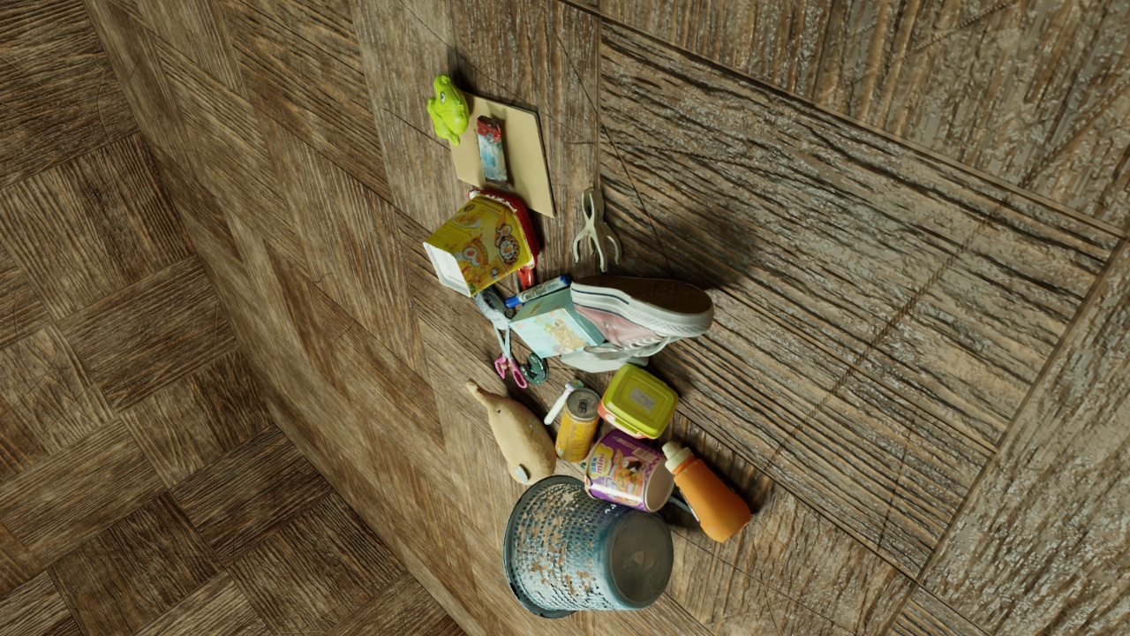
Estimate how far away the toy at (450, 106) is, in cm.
107.2
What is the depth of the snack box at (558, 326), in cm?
113.3
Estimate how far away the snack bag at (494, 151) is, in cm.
105.4
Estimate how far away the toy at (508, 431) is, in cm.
145.1
